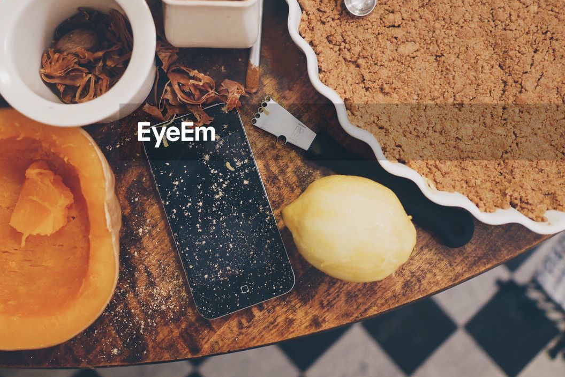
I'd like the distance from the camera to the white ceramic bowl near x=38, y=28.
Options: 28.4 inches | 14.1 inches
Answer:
14.1 inches
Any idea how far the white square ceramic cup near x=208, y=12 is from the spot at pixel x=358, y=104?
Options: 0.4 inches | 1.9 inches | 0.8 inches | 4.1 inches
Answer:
4.1 inches
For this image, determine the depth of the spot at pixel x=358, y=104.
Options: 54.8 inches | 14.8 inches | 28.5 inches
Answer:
14.8 inches
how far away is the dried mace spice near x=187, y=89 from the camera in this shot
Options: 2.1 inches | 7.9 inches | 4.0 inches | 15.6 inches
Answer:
15.6 inches
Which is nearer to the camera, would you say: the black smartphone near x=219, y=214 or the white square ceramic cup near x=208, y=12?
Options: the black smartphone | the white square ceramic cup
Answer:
the white square ceramic cup
